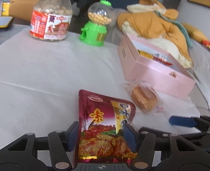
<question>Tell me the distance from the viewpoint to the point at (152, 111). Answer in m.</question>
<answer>0.245 meters</answer>
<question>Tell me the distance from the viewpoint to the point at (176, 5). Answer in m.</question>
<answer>1.470 meters</answer>
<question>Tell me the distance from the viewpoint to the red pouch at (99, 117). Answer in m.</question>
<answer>0.164 meters</answer>
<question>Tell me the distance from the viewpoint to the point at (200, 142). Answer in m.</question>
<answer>0.104 meters</answer>
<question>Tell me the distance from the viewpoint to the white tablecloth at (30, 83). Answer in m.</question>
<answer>0.190 meters</answer>
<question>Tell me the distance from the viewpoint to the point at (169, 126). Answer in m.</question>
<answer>0.227 meters</answer>
